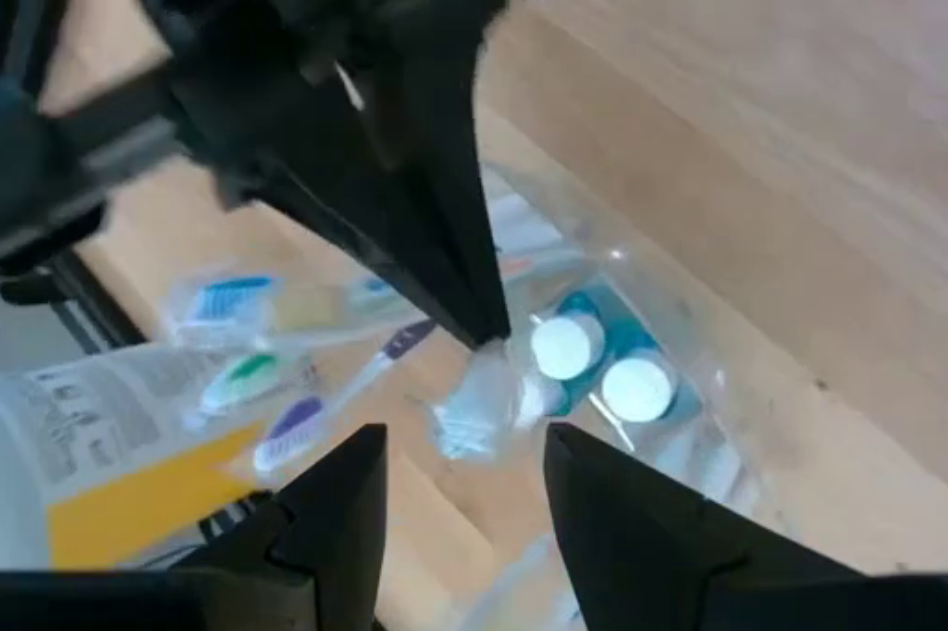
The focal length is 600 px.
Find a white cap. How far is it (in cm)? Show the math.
Position in the image: (571, 335)
Edges: (535, 356), (604, 334)
Span in the image = sqrt((604 - 535)^2 + (356 - 334)^2) = 72 px
Physical span: about 2.5 cm
Depth = focal length * physical span / span in the image = 600 * 2.5 / 72 = 20.8 cm
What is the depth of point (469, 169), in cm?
13.8
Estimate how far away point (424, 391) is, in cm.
35.5
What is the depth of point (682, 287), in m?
0.28
